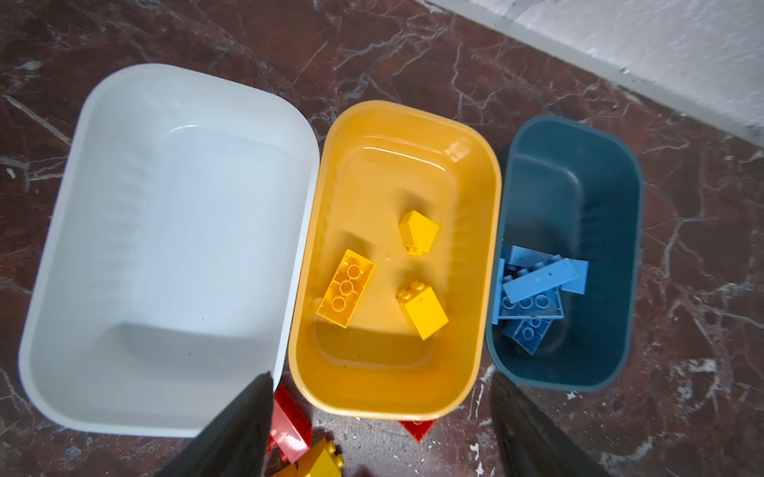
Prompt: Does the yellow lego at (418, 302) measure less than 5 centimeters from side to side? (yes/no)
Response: yes

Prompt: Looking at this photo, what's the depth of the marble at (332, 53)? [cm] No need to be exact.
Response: 29 centimeters

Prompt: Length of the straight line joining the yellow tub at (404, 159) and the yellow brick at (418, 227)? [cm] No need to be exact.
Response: 8 centimeters

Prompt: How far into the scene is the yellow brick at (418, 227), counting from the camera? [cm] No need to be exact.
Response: 26 centimeters

